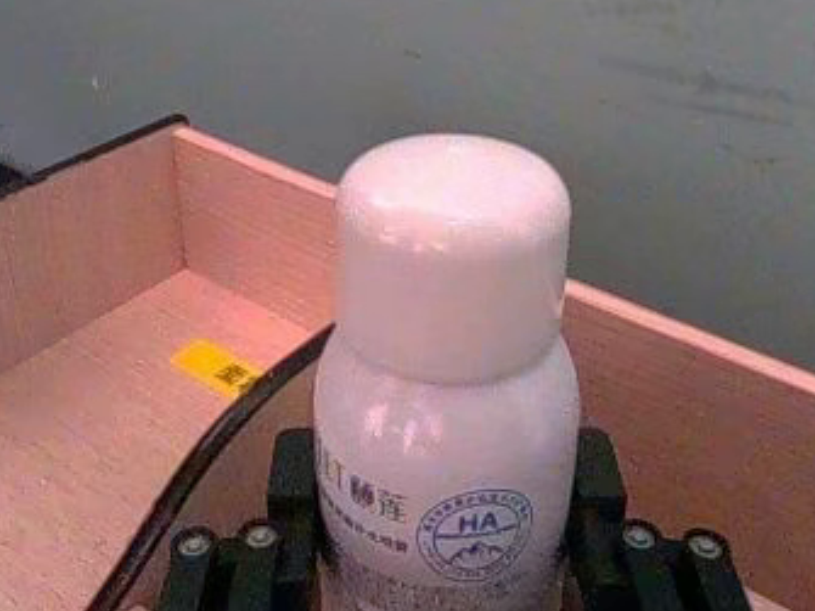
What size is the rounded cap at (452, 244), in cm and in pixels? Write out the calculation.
Actual size ≈ 3.4 cm
Endpoints: (450, 381), (455, 135)
Size in the image = √((455 - 450)² + (381 - 135)²) = 246 px
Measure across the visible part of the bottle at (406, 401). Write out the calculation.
Actual size ≈ 3.9 cm
Endpoints: (314, 405), (579, 394)
Size in the image = √((579 - 314)² + (405 - 394)²) = 265 px
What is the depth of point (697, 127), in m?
0.289
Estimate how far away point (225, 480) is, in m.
0.202
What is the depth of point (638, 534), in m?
0.141
